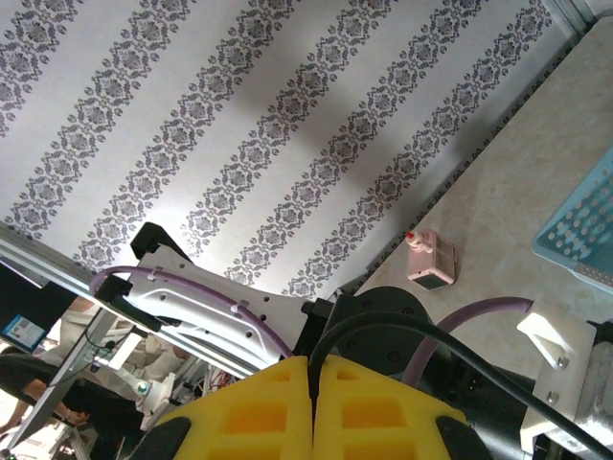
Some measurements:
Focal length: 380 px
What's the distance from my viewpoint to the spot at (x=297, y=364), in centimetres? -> 8.4 centimetres
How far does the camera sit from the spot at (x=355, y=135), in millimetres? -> 759 millimetres
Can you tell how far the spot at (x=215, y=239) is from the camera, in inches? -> 31.3 inches
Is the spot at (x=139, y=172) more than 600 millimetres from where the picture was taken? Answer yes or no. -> Yes
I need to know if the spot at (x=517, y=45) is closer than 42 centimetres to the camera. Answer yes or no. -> No
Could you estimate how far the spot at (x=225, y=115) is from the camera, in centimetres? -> 71.1 centimetres
